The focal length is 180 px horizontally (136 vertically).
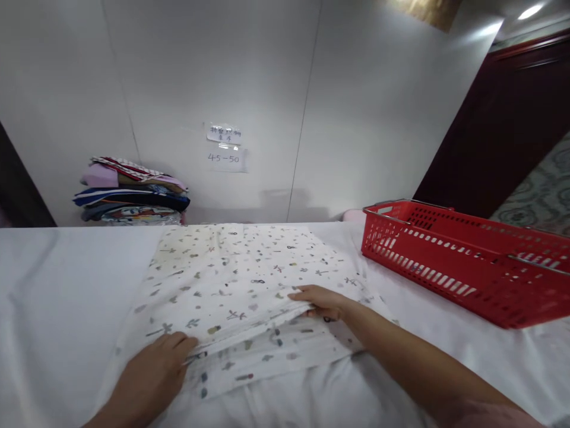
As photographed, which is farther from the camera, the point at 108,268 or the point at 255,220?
the point at 255,220

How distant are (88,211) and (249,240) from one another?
803 mm

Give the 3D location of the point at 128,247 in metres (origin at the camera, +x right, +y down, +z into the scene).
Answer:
(-0.524, 0.148, 0.577)

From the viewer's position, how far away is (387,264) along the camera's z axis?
64.8 centimetres

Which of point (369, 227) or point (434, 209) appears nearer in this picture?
point (369, 227)

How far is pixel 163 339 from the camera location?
0.277 meters

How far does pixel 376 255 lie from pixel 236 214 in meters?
1.064

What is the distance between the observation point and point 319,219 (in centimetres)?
175.3

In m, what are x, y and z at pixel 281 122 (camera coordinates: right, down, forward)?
(-0.028, -0.802, 1.229)

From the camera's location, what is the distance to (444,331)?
443 mm

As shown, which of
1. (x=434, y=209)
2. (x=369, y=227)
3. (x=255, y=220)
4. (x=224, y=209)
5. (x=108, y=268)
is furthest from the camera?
(x=255, y=220)

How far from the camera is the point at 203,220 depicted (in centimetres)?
133.6

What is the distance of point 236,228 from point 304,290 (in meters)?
0.458

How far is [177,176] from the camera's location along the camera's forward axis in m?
1.138

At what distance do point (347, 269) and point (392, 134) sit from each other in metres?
1.586

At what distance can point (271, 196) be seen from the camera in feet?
4.886

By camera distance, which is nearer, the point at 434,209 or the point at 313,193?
the point at 434,209

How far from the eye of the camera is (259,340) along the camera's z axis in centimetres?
35.5

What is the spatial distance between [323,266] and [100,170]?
1.102 meters

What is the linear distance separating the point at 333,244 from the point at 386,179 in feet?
4.559

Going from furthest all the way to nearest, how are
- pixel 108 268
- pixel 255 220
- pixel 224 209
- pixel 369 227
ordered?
pixel 255 220
pixel 224 209
pixel 369 227
pixel 108 268

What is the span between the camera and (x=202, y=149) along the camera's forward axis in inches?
43.20

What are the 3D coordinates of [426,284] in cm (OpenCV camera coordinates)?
(41.5, 27.5, 57.5)
